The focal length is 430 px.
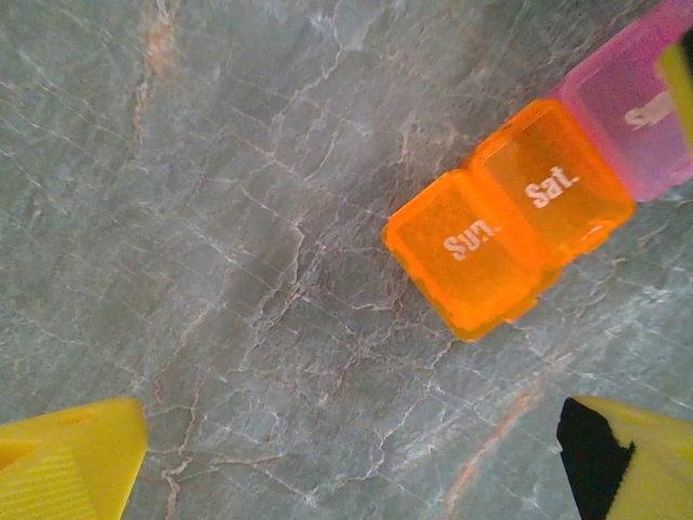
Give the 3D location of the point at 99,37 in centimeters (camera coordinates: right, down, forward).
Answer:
(-7.8, -7.2, 13.6)

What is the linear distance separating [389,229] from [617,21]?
92 millimetres

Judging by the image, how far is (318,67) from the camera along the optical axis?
13.3 centimetres

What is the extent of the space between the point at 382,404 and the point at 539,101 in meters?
0.11

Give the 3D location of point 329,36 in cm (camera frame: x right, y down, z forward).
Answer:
(-0.4, -6.9, 13.1)

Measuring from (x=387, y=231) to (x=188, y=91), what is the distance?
79 mm

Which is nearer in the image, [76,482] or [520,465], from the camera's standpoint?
[76,482]

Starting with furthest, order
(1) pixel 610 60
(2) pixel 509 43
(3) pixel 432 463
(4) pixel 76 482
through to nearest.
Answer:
(3) pixel 432 463 → (2) pixel 509 43 → (1) pixel 610 60 → (4) pixel 76 482

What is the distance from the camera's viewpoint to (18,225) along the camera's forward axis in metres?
0.15

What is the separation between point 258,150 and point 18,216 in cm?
8.9

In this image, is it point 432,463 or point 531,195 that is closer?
point 531,195

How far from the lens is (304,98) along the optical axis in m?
0.13

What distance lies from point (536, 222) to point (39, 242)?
0.16 m

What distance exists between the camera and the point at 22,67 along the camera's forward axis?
14.0cm

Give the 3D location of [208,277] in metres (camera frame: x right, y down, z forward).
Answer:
(-0.045, 0.006, 0.146)

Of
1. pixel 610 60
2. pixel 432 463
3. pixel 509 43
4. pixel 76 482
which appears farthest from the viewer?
pixel 432 463

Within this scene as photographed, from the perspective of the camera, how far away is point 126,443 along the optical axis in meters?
0.09

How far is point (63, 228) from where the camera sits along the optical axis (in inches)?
5.79

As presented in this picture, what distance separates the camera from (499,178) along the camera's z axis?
0.367 feet

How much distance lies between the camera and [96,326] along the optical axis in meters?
0.15

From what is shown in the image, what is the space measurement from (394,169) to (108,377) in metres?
0.13

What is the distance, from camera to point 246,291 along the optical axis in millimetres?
146

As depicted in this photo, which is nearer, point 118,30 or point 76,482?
point 76,482
